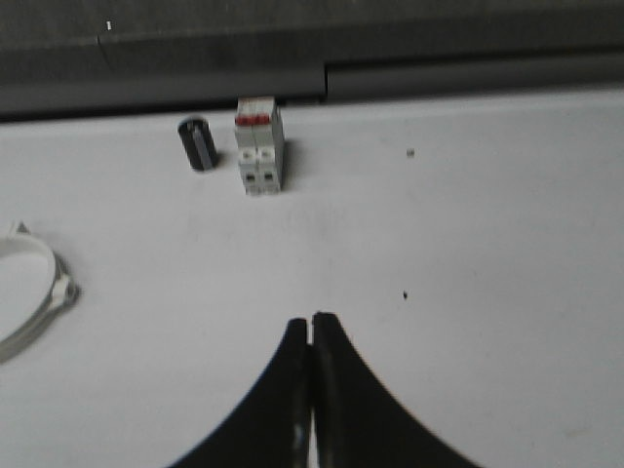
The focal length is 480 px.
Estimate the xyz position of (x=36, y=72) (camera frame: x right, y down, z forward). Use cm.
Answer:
(-29.5, -16.3, 52.6)

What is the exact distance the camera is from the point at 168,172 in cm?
50.2

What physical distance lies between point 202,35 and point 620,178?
0.419 metres

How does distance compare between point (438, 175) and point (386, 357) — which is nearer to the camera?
point (386, 357)

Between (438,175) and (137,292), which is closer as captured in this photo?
(137,292)

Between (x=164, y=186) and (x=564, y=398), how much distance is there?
388mm

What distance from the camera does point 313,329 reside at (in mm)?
107

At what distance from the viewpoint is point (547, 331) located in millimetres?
347

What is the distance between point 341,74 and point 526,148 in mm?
206

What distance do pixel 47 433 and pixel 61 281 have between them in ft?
0.395

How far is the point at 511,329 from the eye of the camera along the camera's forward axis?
0.351 m

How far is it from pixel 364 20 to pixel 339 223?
0.665 feet

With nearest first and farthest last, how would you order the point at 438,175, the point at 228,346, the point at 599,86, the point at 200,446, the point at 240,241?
the point at 200,446 < the point at 228,346 < the point at 240,241 < the point at 438,175 < the point at 599,86

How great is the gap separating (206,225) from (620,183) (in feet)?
1.237

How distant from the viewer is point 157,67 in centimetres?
51.5

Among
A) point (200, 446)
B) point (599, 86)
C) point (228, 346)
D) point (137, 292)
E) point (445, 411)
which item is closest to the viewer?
point (200, 446)

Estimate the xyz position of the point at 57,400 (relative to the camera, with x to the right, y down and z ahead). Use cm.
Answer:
(-18.1, 12.8, 34.8)

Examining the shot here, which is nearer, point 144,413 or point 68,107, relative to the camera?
point 144,413

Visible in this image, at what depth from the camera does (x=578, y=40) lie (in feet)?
1.562

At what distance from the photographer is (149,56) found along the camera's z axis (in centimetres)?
50.5

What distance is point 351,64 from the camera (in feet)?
1.727

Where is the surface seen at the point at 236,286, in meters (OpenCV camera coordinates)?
(-0.060, 0.053, 0.399)

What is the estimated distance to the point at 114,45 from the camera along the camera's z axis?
498mm
